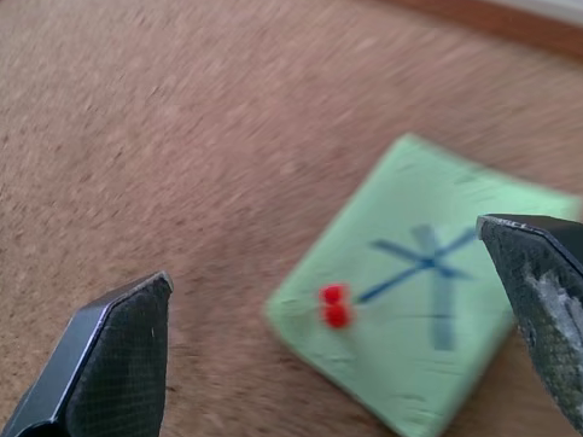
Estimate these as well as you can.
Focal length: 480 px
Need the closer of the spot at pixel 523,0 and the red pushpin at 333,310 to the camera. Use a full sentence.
Of the spot at pixel 523,0 and the red pushpin at 333,310, nearest the camera position is the red pushpin at 333,310.
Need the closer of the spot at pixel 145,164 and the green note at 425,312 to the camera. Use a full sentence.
Of the spot at pixel 145,164 and the green note at 425,312, nearest the camera position is the green note at 425,312.
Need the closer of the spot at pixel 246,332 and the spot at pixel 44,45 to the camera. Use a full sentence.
Of the spot at pixel 246,332 and the spot at pixel 44,45, nearest the camera position is the spot at pixel 246,332.
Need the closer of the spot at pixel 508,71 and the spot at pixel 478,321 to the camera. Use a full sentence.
Of the spot at pixel 508,71 and the spot at pixel 478,321, nearest the camera position is the spot at pixel 478,321.
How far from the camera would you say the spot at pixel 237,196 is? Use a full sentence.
The spot at pixel 237,196 sits 15.5 centimetres from the camera.
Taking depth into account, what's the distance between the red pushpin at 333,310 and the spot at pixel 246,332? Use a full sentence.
The vector from the red pushpin at 333,310 to the spot at pixel 246,332 has a length of 2.5 centimetres.
